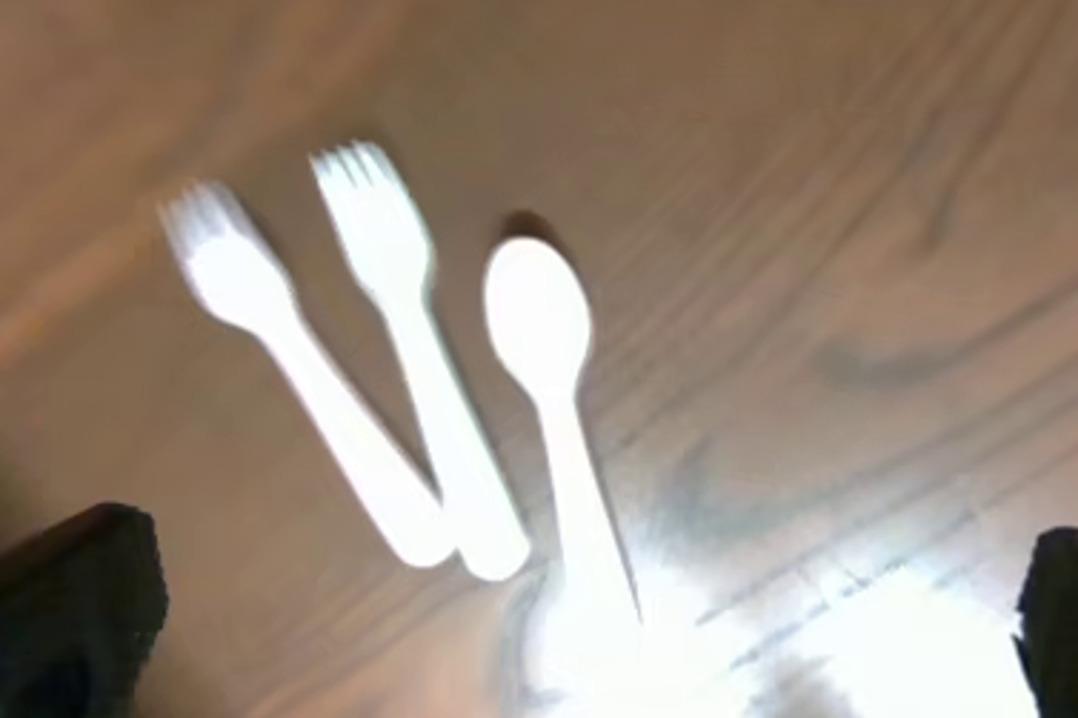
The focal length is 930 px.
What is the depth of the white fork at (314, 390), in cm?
33.6
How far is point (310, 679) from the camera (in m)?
0.35
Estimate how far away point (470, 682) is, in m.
0.34
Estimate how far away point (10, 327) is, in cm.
34.0
